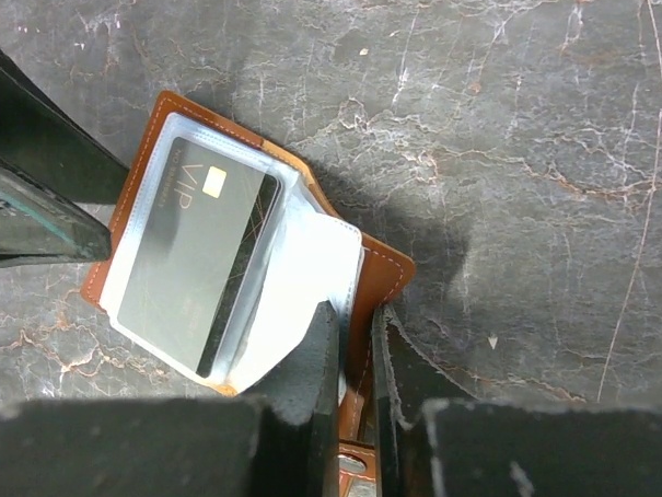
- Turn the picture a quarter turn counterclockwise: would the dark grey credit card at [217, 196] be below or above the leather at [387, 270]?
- below
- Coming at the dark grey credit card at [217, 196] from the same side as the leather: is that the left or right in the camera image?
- right
